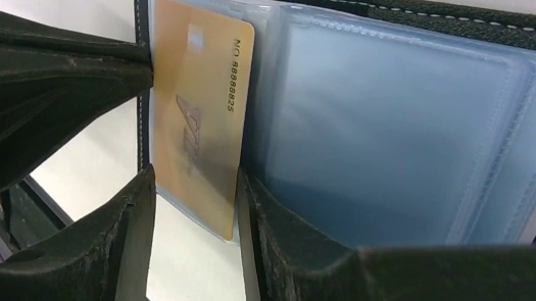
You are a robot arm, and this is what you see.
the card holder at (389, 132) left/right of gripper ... Right
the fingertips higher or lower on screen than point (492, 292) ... Higher
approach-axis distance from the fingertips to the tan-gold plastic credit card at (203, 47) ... 3 cm
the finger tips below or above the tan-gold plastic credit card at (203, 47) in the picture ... Below
